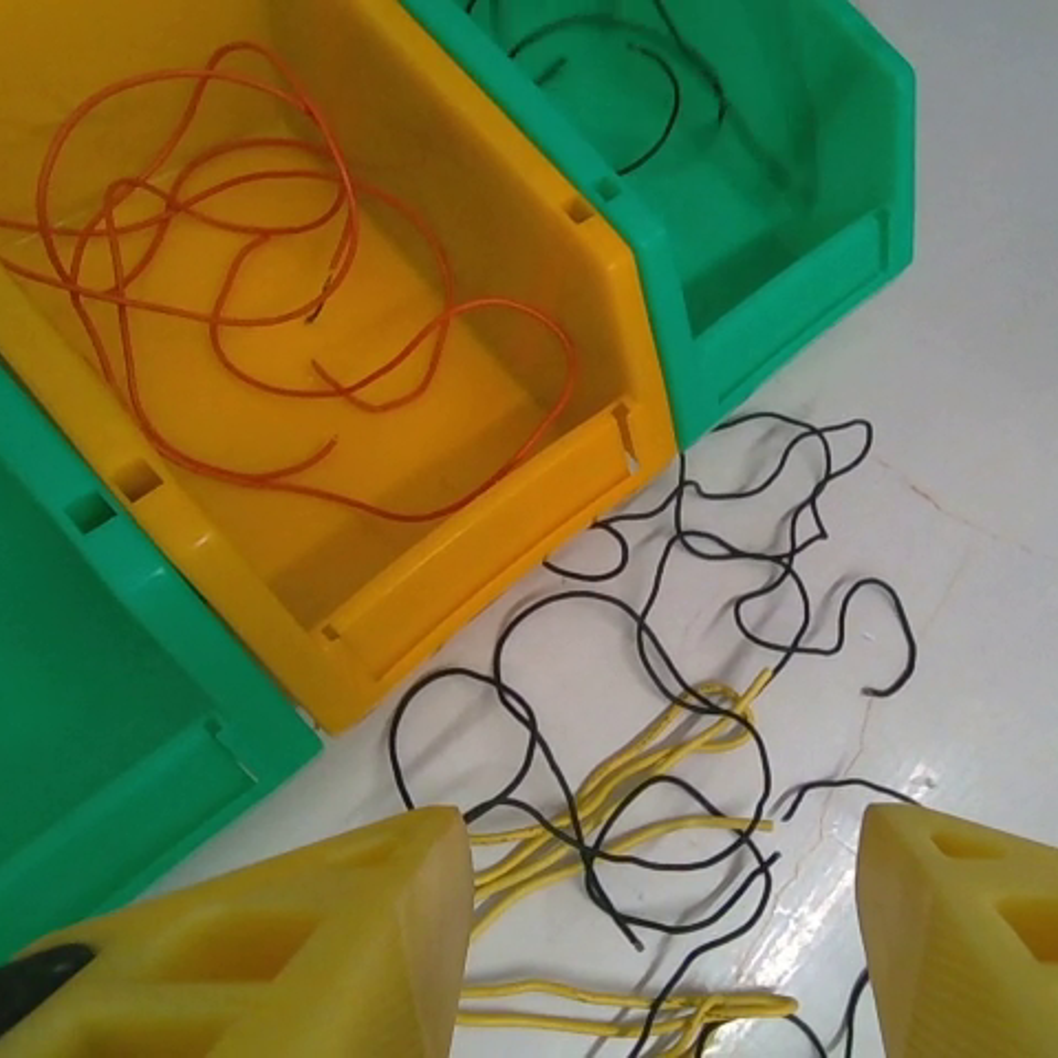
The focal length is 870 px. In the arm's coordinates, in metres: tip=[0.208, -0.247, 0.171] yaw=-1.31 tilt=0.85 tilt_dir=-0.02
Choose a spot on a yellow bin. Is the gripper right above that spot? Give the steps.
Yellow bin: pixel (519, 236)
Where the gripper would land: (495, 852)
Offset right in the picture ≈ -0.009 m (measured in the arm's xy plane; from this camera angle, the point appears right of the landing spot)
Offset up in the picture ≈ 0.148 m
Picture right, in the arm's axes = (cos(yaw), sin(yaw)) = (cos(-1.31), sin(-1.31)) = (0.258, -0.966)
Picture up, in the arm's axes = (-sin(yaw), cos(yaw)) = (0.966, 0.258)
Move = offset right × picture right + offset up × picture up = -0.009 × (0.258, -0.966) + 0.148 × (0.966, 0.258) = (0.141, 0.047) m
Goal = tip + move = (0.208, -0.247) + (0.141, 0.047) = (0.349, -0.200) m
Distance to move = √(0.141² + 0.047²) = 0.149 m
Lined up (within 0.02 m)? 0.149 ≥ 0.02, so no
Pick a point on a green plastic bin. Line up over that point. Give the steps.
Green plastic bin: pixel (732, 131)
Where the gripper would land: (495, 852)
Offset right in the picture ≈ 0.069 m
Offset up in the picture ≈ 0.243 m
Picture right, in the arm's axes = (cos(yaw), sin(yaw)) = (cos(-1.31), sin(-1.31)) = (0.258, -0.966)
Picture up, in the arm's axes = (-sin(yaw), cos(yaw)) = (0.966, 0.258)
Move = offset right × picture right + offset up × picture up = 0.069 × (0.258, -0.966) + 0.243 × (0.966, 0.258) = (0.253, -0.004) m
Goal = tip + move = (0.208, -0.247) + (0.253, -0.004) = (0.461, -0.251) m
Distance to move = √(0.253² + (-0.004)²) = 0.253 m
Lined up before the move (within 0.02 m)? 0.253 ≥ 0.02, so no
